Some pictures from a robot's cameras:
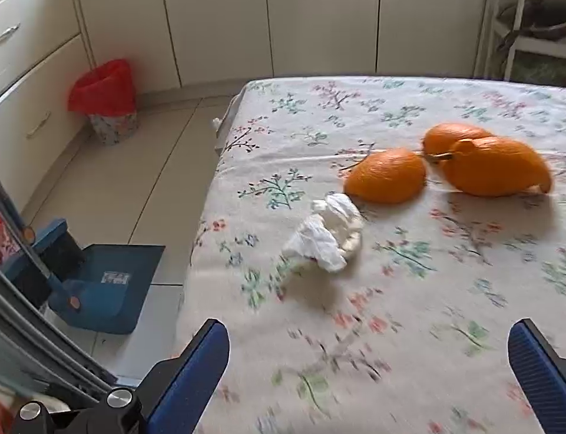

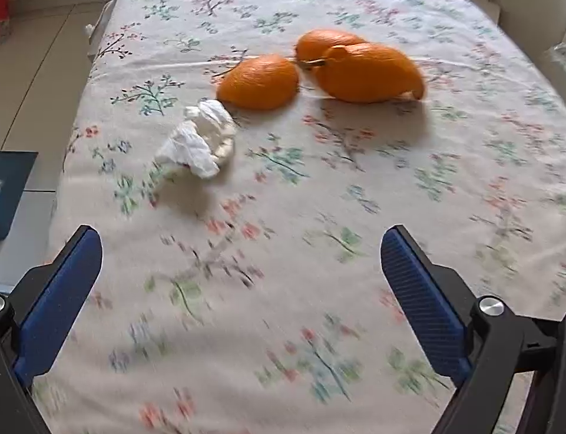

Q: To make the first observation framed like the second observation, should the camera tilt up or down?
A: Down.
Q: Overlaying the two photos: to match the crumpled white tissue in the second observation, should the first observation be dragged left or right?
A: Left.
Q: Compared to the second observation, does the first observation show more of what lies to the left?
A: Yes.
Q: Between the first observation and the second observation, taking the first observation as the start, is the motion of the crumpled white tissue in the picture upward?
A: Yes.
